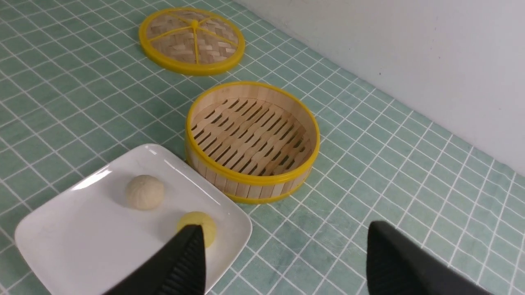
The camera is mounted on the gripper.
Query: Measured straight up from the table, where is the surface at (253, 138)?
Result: Its height is 26 millimeters.
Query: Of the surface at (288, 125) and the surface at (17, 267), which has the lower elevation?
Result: The surface at (17, 267) is lower.
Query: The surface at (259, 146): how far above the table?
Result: It's 26 millimeters up.
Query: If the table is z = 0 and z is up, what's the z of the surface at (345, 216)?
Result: Its height is 0 millimeters.
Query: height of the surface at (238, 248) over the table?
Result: It's 23 millimeters up.
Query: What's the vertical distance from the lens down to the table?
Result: The camera is at 495 millimeters.
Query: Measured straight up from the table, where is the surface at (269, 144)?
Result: Its height is 26 millimeters.
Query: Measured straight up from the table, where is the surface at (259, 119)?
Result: It's 25 millimeters up.
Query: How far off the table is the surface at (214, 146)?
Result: It's 26 millimeters up.
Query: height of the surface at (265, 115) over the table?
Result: It's 27 millimeters up.
